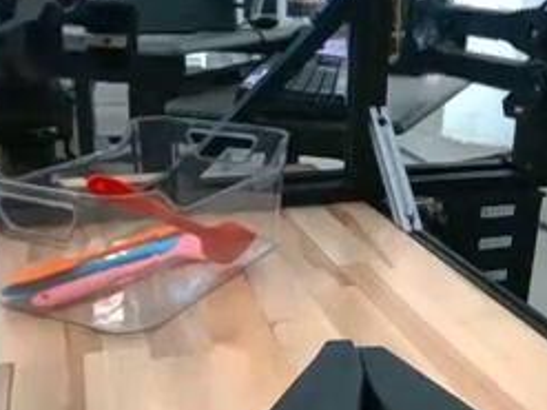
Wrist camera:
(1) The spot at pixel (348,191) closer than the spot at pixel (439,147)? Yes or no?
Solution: yes
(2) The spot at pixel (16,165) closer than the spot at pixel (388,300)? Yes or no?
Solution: no
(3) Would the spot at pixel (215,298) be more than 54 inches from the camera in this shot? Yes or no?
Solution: no
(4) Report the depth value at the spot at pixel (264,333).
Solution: 20.0 inches
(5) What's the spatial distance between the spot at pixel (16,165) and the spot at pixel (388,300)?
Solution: 15.5 inches
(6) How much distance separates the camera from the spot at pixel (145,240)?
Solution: 20.6 inches
